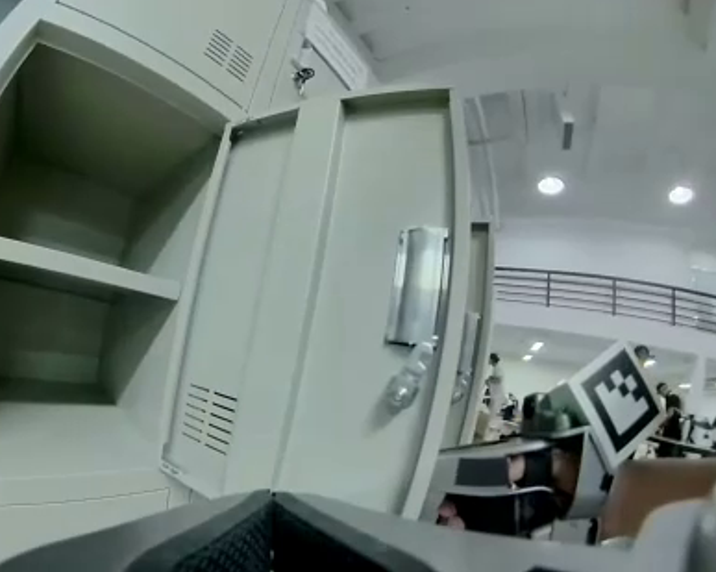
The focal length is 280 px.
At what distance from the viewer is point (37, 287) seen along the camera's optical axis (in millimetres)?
323

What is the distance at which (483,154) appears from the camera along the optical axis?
5.015m

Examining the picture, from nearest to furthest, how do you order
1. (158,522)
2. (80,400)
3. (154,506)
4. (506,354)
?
(158,522), (154,506), (80,400), (506,354)

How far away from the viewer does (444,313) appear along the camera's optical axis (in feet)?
0.738

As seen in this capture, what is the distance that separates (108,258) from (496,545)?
2.309 feet

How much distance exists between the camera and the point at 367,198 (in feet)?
0.889

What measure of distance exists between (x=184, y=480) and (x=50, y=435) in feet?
0.624

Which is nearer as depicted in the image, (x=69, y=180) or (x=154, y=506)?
(x=154, y=506)

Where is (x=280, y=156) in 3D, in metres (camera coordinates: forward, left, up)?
(0.301, 0.078, 0.147)

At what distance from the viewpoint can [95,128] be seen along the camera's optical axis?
0.279 meters

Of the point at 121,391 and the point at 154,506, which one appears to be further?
the point at 121,391

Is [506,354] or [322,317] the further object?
[506,354]

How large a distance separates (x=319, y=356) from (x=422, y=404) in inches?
3.68

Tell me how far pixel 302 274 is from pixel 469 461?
0.657 ft

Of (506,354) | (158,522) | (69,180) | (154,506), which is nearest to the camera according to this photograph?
(158,522)

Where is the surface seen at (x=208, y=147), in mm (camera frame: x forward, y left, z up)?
(357, 197, 210)

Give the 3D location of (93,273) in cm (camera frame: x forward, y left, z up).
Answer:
(17.4, 22.0, 2.5)

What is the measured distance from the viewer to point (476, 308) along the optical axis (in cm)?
45.2

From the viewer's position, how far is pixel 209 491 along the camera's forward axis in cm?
19.8

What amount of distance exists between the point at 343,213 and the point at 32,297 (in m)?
0.600

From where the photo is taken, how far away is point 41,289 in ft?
1.084

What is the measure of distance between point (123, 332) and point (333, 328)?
0.415 metres

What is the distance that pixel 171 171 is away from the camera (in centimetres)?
41.2
